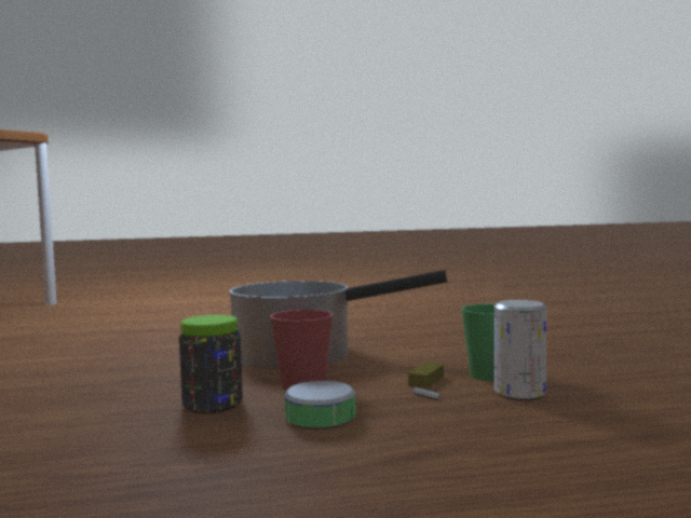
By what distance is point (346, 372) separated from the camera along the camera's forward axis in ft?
3.136

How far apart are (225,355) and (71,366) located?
39.8cm

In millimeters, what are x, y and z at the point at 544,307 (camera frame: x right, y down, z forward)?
(256, 62, 805)

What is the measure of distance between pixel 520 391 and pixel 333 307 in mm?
334

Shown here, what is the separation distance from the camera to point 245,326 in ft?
3.281

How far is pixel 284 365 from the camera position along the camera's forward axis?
33.97 inches

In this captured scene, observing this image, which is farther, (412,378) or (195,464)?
(412,378)

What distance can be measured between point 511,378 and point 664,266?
1770mm

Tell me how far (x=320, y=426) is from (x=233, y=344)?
0.158 metres

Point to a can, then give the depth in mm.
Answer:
(520, 350), 794 mm

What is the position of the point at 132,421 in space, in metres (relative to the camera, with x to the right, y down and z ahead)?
(-0.259, 0.197, 0.762)

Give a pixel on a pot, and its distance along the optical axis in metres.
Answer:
(336, 302), 1.013 metres

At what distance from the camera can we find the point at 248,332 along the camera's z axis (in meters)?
0.997

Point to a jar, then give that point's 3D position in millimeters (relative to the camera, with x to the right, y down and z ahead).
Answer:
[211,364], at (-166, 130, 772)

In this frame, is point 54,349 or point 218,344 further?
point 54,349

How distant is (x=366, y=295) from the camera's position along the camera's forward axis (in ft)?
3.412

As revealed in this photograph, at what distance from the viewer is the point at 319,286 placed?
3.788ft

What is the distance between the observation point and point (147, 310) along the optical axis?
157.4cm

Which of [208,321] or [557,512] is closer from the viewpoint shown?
[557,512]

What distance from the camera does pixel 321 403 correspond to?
0.714m
